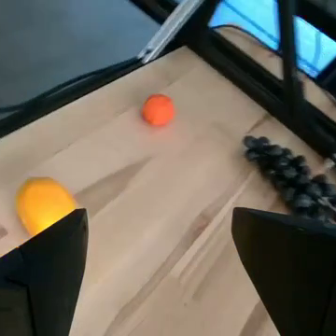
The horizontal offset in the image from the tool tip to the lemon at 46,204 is 3.4 inches left.
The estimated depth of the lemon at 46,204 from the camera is 10.4 inches.
